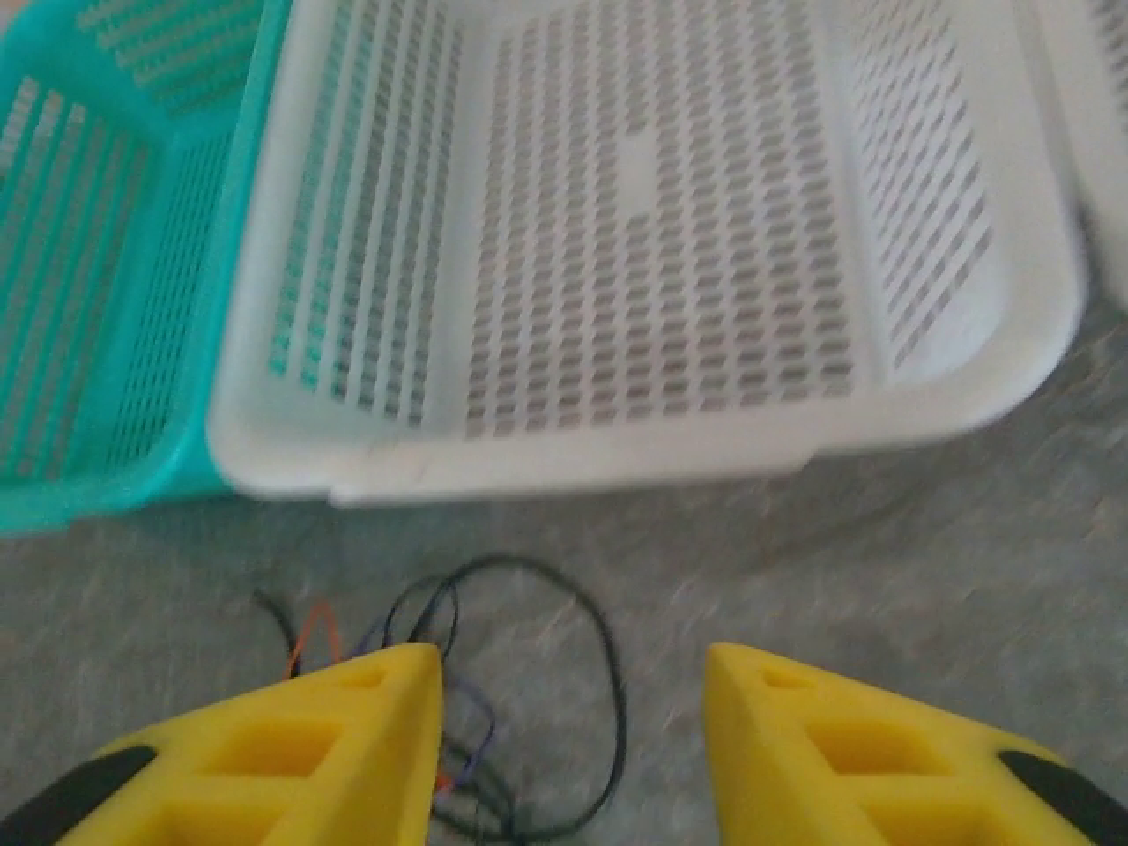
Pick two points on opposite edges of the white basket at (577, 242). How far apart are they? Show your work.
Actual size ≈ 26.5 cm
Edges: (244, 251), (1077, 251)
Size in pixels = 1077 − 244 = 833 px
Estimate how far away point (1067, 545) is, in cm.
22.3
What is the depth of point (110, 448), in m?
0.42
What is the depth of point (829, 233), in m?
0.28
